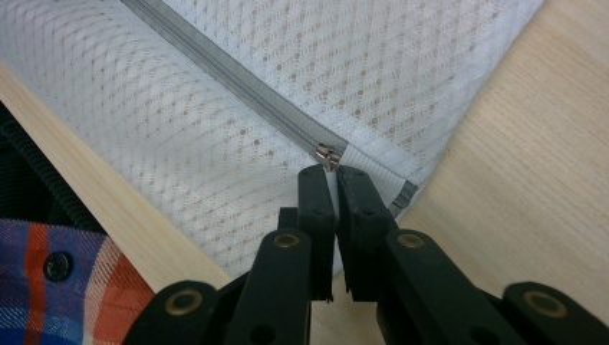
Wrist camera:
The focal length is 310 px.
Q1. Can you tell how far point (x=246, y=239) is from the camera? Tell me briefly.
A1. Roughly 4.7 inches.

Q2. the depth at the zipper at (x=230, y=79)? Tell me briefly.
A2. Roughly 5.5 inches from the viewpoint.

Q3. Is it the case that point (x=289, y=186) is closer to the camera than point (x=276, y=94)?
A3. Yes.

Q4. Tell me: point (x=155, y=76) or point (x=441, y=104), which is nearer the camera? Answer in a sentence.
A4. Point (x=441, y=104) is closest.

